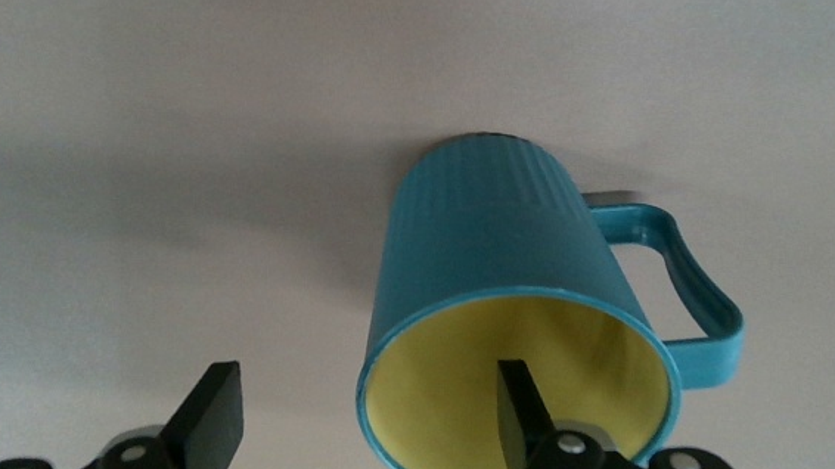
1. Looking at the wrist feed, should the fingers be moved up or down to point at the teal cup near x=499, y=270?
up
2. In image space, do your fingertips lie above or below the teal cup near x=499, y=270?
below
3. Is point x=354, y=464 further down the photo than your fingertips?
yes
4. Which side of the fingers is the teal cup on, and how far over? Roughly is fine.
right: 3 cm
